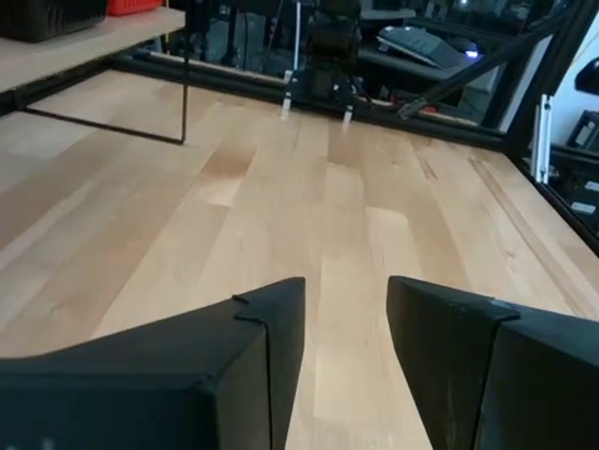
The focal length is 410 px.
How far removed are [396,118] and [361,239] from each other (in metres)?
0.371

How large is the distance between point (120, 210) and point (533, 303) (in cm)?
37.7

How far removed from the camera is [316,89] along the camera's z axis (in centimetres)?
66.7

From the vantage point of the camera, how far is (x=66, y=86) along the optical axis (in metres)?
0.582

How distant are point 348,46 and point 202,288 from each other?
1.583ft

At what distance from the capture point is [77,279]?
0.276 meters

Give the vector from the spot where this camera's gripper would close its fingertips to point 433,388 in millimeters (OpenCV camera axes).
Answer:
(13, 11, -32)

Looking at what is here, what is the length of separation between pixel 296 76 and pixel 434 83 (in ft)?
1.049

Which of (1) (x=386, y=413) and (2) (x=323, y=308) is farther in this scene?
(2) (x=323, y=308)

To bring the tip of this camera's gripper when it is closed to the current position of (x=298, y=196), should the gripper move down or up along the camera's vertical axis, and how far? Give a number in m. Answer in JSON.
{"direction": "up", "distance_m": 0.051}

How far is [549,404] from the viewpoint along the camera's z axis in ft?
0.152

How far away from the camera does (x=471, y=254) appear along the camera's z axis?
0.411 metres

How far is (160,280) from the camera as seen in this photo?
0.952ft

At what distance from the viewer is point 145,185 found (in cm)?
39.8

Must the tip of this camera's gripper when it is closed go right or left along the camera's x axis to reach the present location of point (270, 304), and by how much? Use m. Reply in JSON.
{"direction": "left", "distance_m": 0.018}

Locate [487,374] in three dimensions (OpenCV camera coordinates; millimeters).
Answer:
(28, 23, 60)

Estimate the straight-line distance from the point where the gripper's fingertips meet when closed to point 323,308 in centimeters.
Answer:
19.6

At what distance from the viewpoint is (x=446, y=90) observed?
679 mm

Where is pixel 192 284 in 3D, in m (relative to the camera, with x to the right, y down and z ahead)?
(-0.077, 0.043, 0.294)

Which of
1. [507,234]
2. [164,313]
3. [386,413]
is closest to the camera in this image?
[386,413]

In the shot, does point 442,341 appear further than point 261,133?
No

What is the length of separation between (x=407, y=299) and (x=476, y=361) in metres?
0.029

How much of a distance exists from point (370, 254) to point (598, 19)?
0.530 m

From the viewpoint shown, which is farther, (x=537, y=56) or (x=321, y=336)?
(x=537, y=56)

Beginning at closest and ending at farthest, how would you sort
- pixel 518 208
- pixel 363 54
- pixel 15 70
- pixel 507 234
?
pixel 15 70 < pixel 507 234 < pixel 518 208 < pixel 363 54

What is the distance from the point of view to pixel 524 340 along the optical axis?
0.053 metres

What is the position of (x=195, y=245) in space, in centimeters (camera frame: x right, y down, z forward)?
(-8.5, 1.7, 33.4)
